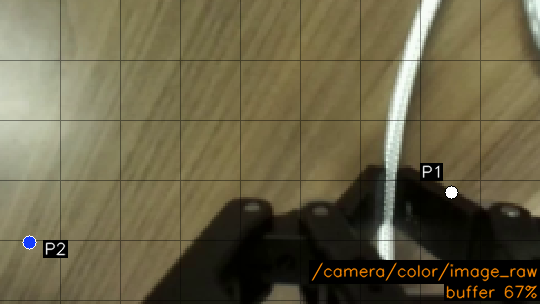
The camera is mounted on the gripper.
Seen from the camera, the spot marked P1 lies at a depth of 0.14 m.
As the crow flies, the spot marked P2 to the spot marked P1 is 0.16 m.
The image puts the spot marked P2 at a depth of 0.19 m.
